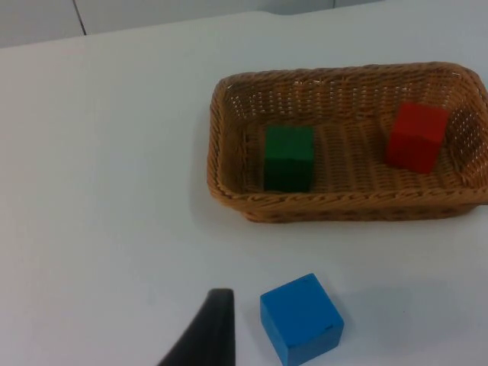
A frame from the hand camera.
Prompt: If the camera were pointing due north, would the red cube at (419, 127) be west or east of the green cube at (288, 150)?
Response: East.

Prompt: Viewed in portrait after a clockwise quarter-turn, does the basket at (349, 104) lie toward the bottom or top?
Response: Bottom.

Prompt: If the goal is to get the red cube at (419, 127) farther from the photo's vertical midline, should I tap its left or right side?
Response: Left.

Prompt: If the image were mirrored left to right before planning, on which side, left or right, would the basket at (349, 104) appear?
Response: Left.

